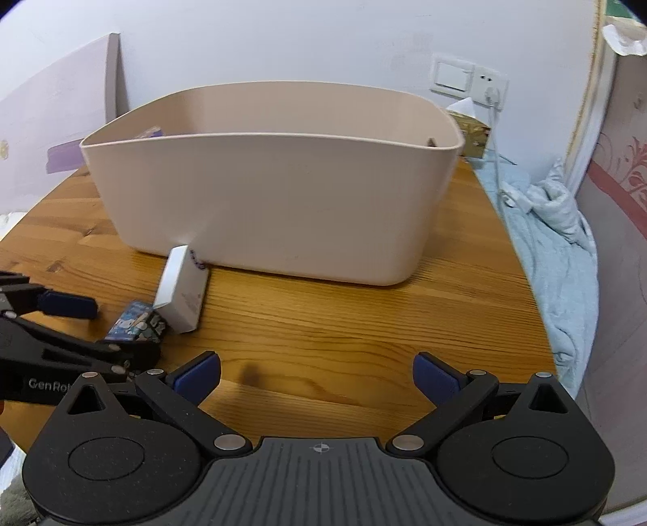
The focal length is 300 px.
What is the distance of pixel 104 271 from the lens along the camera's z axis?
23.4 centimetres

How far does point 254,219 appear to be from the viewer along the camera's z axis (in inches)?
7.27

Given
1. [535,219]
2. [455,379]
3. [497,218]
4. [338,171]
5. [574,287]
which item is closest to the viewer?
[455,379]

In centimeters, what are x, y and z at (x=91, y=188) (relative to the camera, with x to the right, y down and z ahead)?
(-36.7, -15.5, 36.0)

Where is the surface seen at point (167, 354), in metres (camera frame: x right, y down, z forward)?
(-0.106, 0.047, 0.183)

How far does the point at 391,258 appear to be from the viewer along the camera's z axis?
0.652 ft

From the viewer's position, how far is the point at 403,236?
184mm

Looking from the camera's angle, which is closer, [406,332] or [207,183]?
[207,183]

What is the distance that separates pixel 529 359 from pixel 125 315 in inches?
11.69

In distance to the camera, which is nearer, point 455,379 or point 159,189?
point 455,379

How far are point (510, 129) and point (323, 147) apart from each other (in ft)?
2.143

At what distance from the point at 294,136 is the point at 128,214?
6.10 inches

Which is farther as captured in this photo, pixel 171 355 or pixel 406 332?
pixel 406 332

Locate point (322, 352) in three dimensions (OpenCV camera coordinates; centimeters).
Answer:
(0.0, 4.3, 19.2)

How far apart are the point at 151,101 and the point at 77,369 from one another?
0.297 meters

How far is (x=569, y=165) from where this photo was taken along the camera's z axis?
52.2 cm

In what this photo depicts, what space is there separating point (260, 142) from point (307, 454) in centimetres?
14.2

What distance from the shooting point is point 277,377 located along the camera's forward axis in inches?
7.00

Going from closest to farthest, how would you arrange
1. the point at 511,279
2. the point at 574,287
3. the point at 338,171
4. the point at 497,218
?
the point at 338,171
the point at 511,279
the point at 497,218
the point at 574,287

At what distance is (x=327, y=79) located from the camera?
0.544 meters

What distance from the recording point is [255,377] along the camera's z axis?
177 millimetres

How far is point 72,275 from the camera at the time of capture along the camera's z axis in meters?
0.229

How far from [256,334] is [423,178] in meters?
0.143
